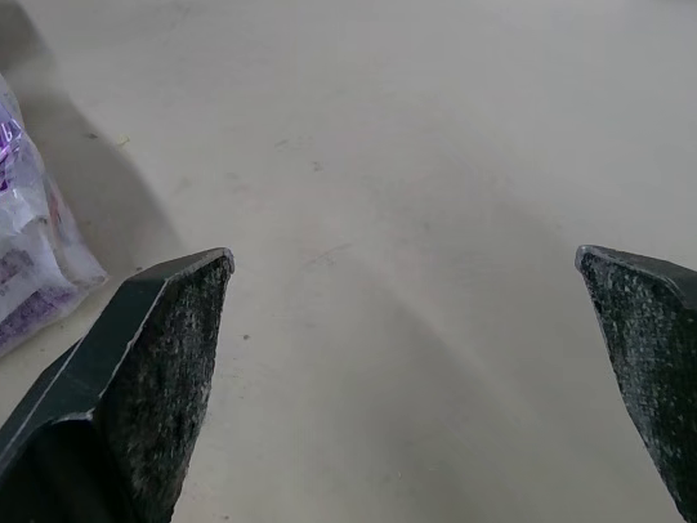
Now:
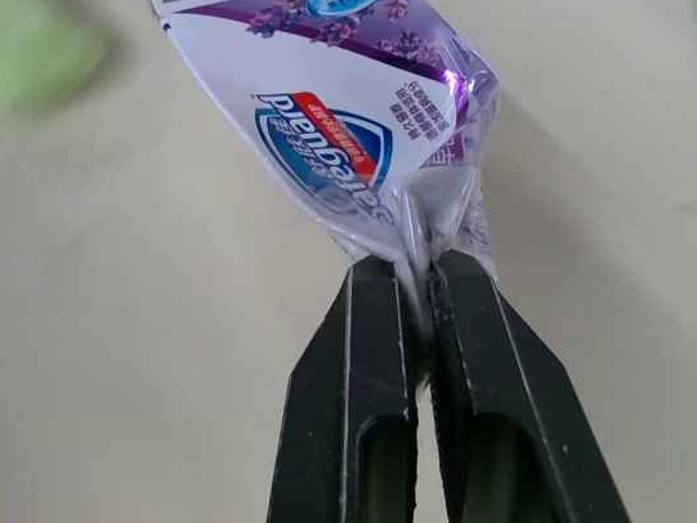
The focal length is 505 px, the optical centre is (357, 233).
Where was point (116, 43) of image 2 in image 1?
hidden
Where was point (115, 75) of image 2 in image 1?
hidden
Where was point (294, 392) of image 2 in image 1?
on the gripper
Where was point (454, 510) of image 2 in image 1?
on the gripper
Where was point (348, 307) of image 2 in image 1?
on the gripper
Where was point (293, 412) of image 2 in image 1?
on the gripper
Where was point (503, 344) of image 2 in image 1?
on the gripper
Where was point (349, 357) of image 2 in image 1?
on the gripper
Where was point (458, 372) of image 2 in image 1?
on the gripper
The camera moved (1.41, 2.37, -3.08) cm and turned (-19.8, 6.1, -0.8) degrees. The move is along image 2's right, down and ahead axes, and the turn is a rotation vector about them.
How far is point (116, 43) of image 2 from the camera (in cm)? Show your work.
Same point in image 1: hidden, so can't triangulate
Depth ≈ 19.7 cm
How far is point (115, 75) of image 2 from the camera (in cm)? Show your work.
Same point in image 1: hidden, so can't triangulate
Depth ≈ 19.1 cm
